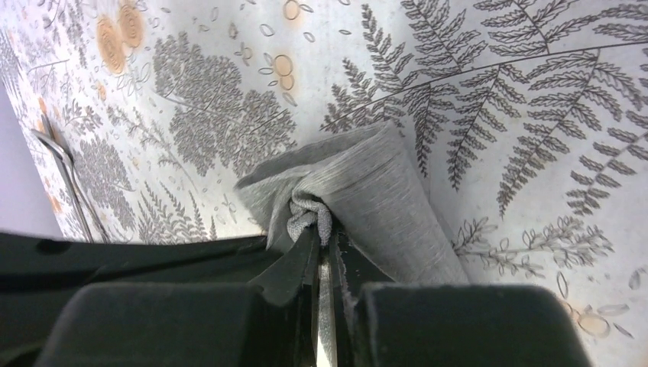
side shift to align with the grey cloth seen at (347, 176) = Right: 8 millimetres
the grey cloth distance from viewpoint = 121 millimetres
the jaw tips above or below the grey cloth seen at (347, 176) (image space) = Below
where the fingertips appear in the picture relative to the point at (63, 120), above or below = Below
